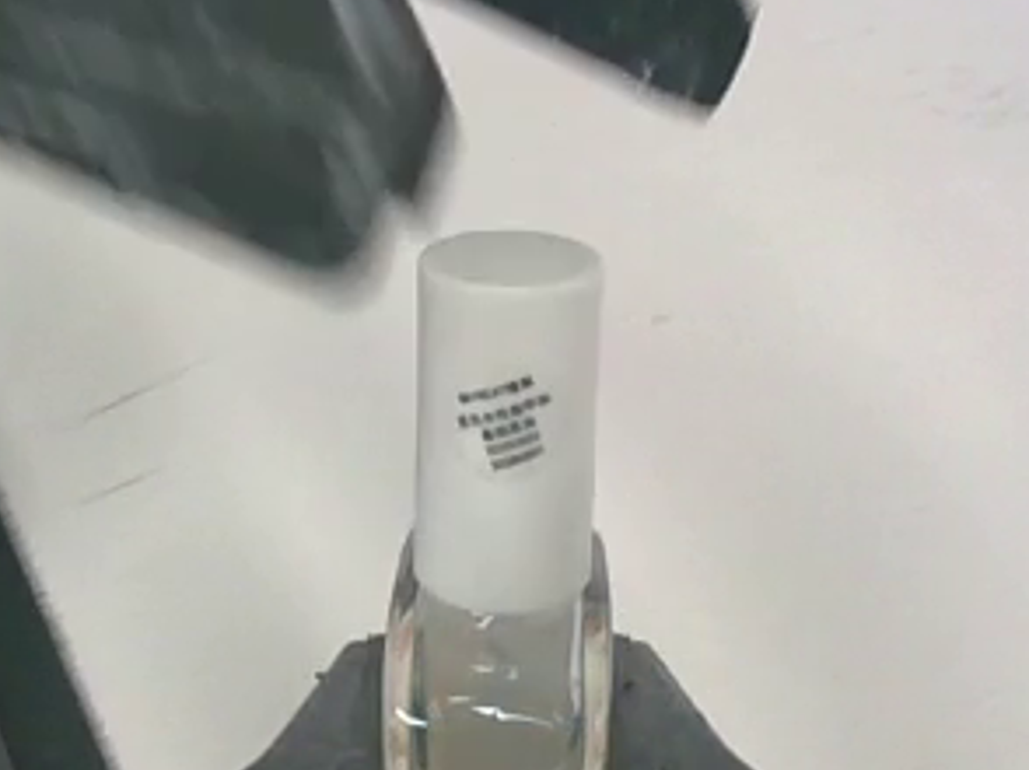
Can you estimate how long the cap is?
31 mm.
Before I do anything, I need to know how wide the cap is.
15 mm.
